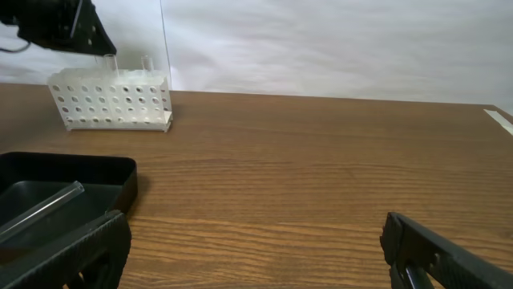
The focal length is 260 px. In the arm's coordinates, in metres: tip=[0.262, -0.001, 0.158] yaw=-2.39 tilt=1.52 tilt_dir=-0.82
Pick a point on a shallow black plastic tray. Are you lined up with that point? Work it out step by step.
Shallow black plastic tray: at (36, 173)
Spot straight below the gripper: below the image
Error right in the image ≈ -0.288 m
Error up in the image ≈ 0.200 m
Image right, in the arm's axes = (cos(yaw), sin(yaw)) = (cos(-2.39), sin(-2.39)) = (-0.731, -0.683)
Image up, in the arm's axes = (-sin(yaw), cos(yaw)) = (0.683, -0.731)
Move = error right · image right + error up · image up = -0.288 · (-0.731, -0.683) + 0.200 · (0.683, -0.731) = (0.347, 0.051) m
Target = tip + move = (0.262, -0.001) + (0.347, 0.051) = (0.609, 0.050) m
Length of the move = √(0.347² + 0.051²) = 0.351 m
Lined up (within 0.02 m)? 0.351 ≥ 0.02, so no
